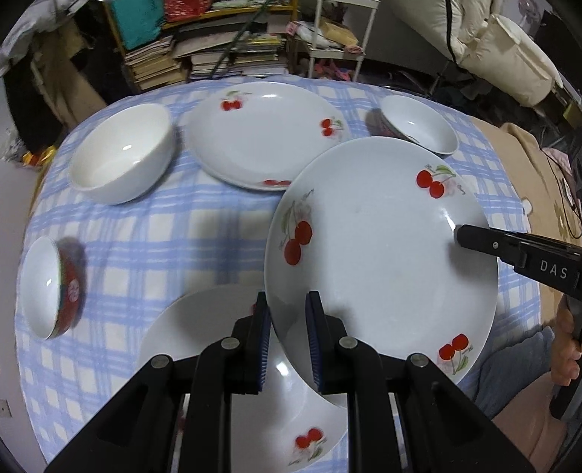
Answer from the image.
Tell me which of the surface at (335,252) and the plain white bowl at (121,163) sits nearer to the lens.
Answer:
surface at (335,252)
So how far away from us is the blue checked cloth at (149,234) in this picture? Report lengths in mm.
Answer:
206
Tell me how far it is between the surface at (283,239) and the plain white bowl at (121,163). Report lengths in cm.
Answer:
25.1
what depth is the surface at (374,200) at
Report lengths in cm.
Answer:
16.3
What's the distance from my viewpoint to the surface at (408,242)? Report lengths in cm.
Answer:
16.4
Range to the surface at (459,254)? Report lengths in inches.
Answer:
6.2
